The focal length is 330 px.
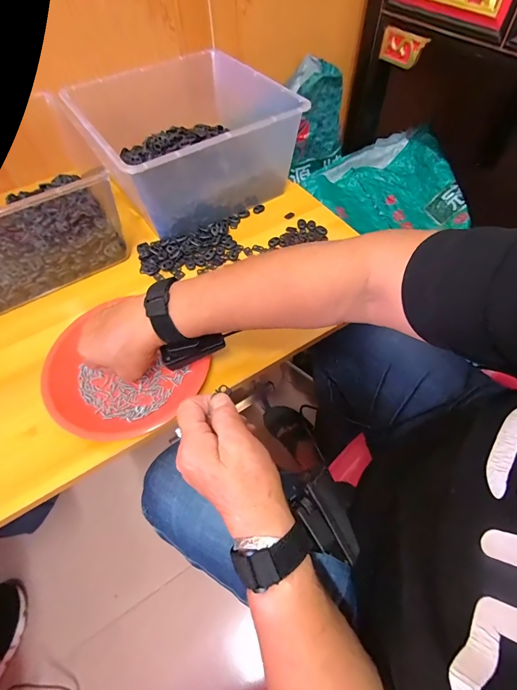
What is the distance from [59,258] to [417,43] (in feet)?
2.632

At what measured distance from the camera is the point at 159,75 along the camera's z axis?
59.9 cm

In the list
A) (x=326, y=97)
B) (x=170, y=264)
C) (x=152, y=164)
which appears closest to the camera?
(x=152, y=164)

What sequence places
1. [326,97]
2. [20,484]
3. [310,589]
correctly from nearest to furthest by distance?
1. [310,589]
2. [20,484]
3. [326,97]

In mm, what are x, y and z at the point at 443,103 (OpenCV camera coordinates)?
(419, -545, 755)

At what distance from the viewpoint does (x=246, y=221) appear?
1.868ft

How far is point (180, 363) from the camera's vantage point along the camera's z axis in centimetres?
36.8

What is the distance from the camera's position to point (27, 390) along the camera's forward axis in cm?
40.8

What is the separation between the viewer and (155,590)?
71.0 centimetres

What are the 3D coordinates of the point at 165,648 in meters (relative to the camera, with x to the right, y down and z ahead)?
(-0.182, 0.592, 0.651)

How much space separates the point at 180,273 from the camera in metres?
0.510

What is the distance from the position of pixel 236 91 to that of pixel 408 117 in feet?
1.677

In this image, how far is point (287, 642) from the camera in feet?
0.715

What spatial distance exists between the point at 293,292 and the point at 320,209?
1.134ft

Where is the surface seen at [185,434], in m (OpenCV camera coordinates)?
(-0.057, 0.070, 0.259)

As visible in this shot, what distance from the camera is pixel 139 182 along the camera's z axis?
18.30 inches

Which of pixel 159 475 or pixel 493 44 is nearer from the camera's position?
pixel 159 475

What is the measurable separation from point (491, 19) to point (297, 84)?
382 mm

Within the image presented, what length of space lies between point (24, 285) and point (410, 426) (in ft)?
1.835

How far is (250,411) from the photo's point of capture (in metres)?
0.870

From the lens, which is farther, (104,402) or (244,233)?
(244,233)

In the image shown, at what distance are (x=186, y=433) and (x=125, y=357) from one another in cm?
12.6

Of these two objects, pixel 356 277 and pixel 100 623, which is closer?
pixel 356 277
